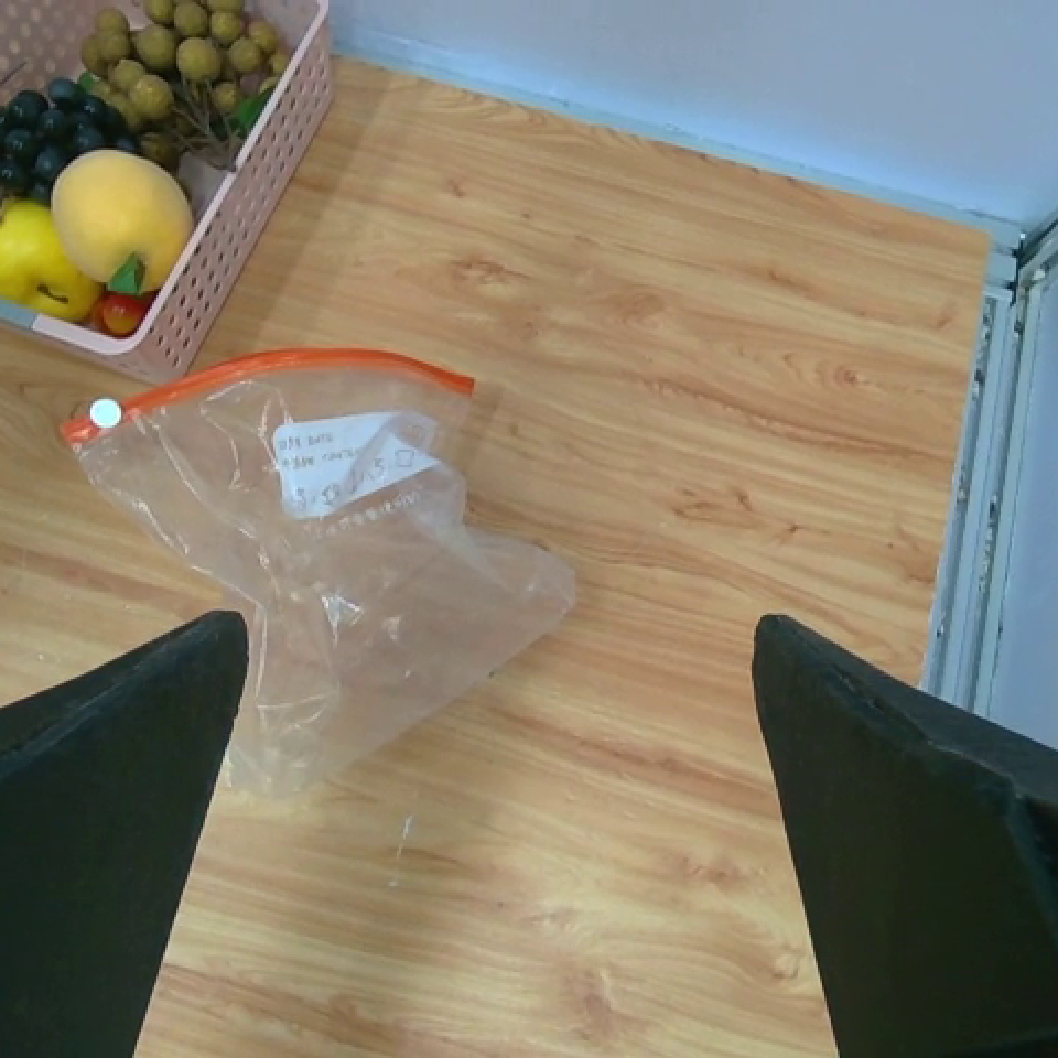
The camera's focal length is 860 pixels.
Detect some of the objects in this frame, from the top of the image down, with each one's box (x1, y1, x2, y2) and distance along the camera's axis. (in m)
- yellow apple: [51, 150, 194, 295]; 0.496 m
- red tomato: [93, 293, 152, 337]; 0.558 m

